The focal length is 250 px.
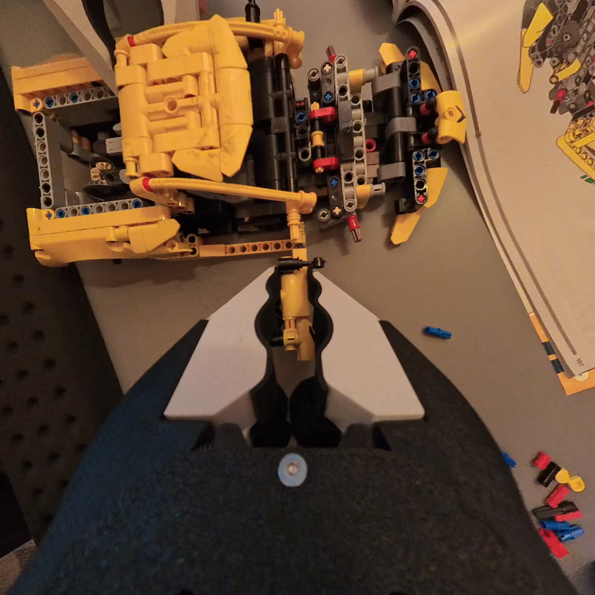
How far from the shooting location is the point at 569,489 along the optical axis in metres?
0.160

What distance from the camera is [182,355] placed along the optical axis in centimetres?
8.0

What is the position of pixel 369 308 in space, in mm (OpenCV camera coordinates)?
(50, 7, 171)

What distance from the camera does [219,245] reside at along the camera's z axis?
163 millimetres

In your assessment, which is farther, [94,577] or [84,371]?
[84,371]

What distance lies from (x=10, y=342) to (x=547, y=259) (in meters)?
0.370

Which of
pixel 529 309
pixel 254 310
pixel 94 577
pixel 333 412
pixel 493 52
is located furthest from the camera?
pixel 529 309

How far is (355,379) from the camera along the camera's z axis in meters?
0.072

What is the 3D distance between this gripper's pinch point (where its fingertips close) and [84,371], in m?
0.172

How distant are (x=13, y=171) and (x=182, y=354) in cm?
22.7

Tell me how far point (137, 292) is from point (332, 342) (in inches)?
6.76

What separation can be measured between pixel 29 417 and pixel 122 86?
227mm

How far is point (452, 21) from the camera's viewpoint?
0.431ft

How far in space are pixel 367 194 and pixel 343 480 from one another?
138 millimetres

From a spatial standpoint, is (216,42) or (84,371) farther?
(84,371)

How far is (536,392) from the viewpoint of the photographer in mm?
161

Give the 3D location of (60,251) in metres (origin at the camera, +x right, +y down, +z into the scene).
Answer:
(-0.139, -0.027, 0.147)

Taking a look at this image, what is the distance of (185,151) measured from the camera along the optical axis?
11.0 centimetres

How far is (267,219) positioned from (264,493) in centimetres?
14.0

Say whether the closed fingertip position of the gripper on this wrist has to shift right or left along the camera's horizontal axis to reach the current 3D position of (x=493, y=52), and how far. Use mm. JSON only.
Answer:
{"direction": "right", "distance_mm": 106}

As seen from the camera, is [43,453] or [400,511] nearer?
[400,511]

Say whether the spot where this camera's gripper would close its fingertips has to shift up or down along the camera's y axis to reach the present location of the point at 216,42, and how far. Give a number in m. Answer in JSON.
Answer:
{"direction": "up", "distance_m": 0.093}

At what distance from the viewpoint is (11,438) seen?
0.184 metres

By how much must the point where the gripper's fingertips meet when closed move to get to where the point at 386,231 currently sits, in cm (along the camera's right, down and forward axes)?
(6.1, -2.9, 1.6)

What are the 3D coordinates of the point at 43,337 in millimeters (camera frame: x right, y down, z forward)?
(-182, 29, 178)

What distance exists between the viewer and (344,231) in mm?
171

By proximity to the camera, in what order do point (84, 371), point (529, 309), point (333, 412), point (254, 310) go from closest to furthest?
point (333, 412)
point (254, 310)
point (529, 309)
point (84, 371)
